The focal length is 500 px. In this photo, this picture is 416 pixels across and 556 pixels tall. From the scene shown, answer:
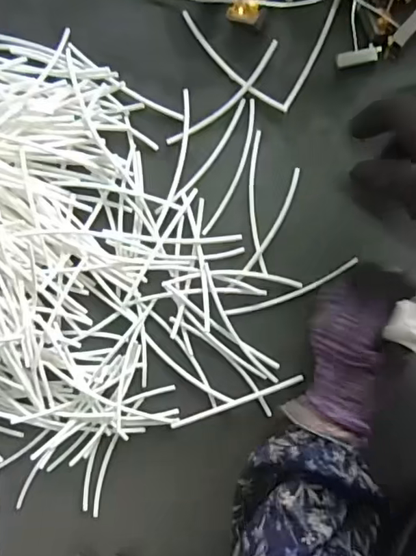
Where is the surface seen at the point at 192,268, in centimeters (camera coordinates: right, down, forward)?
(-1.4, -0.8, 46.2)

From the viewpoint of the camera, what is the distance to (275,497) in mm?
382

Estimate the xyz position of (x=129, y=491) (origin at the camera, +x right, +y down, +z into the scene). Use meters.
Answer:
(-0.077, 0.210, 0.492)

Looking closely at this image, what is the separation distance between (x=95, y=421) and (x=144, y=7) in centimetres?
38.2

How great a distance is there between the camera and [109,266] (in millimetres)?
463

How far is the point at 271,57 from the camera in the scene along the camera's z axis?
1.445ft

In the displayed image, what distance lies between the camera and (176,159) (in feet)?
1.502

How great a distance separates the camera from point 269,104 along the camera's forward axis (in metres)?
0.444

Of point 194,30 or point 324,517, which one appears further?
point 194,30

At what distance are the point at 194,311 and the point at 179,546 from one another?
0.776ft

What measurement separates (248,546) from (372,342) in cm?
18.1

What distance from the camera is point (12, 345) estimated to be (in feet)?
1.503

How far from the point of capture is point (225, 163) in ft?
1.490

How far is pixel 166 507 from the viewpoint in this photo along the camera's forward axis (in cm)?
49.5

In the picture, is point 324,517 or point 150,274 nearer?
point 324,517

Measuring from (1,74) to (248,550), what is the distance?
463mm

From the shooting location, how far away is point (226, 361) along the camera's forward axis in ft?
1.522

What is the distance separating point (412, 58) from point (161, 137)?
22.5 cm

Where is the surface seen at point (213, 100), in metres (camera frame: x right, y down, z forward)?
(0.005, -0.159, 0.453)

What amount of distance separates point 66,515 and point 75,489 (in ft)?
0.095
